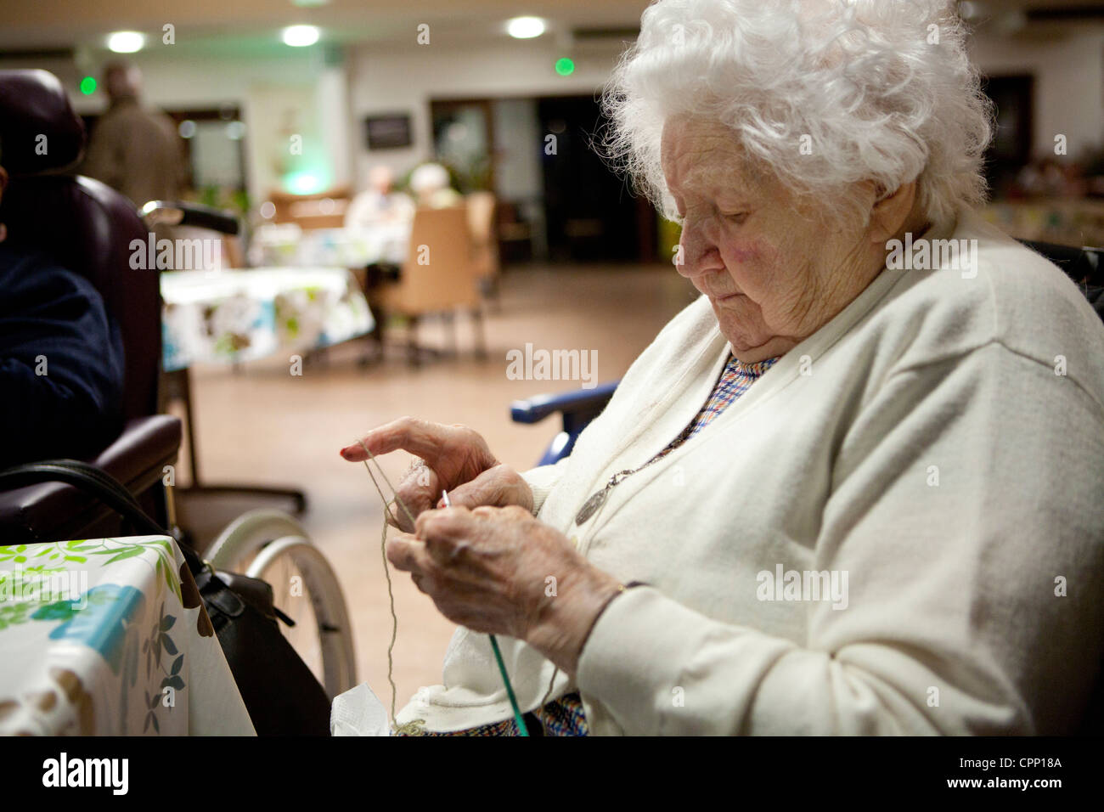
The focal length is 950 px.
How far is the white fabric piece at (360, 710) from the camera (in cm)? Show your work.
Edges: (330, 712), (387, 712)
True size ≈ 6.7 cm
Apparent size = 387 - 330 = 57 px
Depth = focal length × true size / apparent size = 950 × 6.7 / 57 = 111.7 cm
